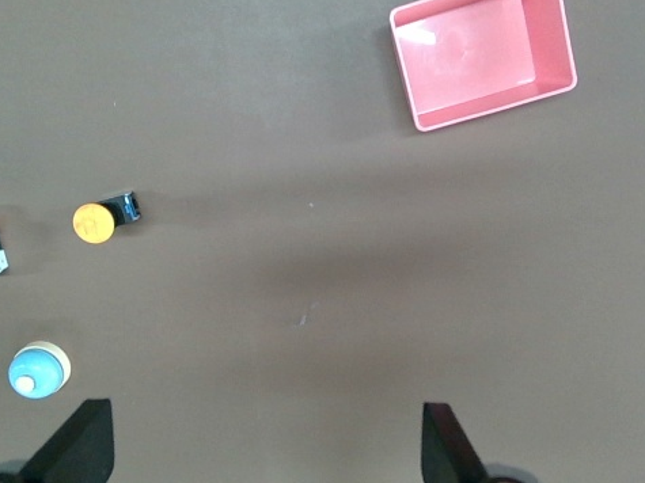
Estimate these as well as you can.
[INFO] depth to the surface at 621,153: 54.2 cm
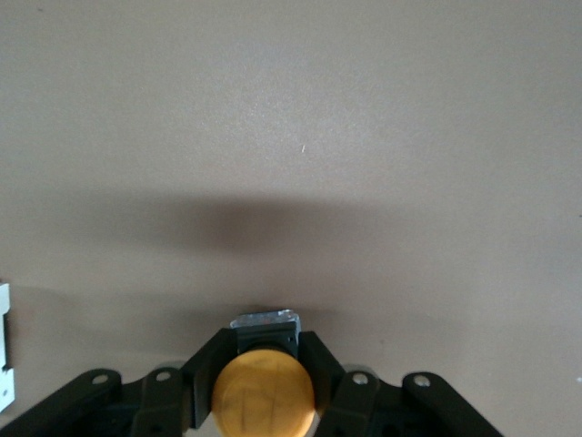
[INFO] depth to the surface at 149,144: 19.1 cm
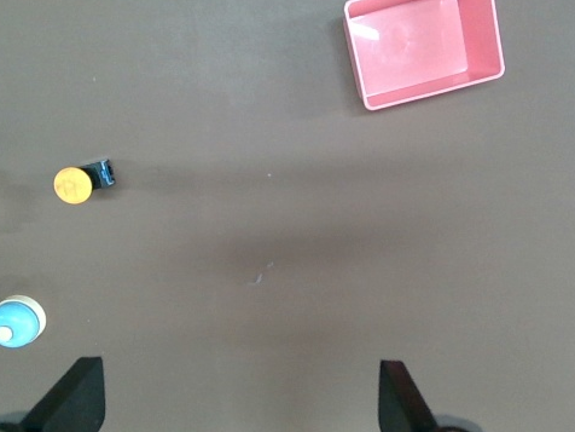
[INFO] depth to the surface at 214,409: 64.2 cm
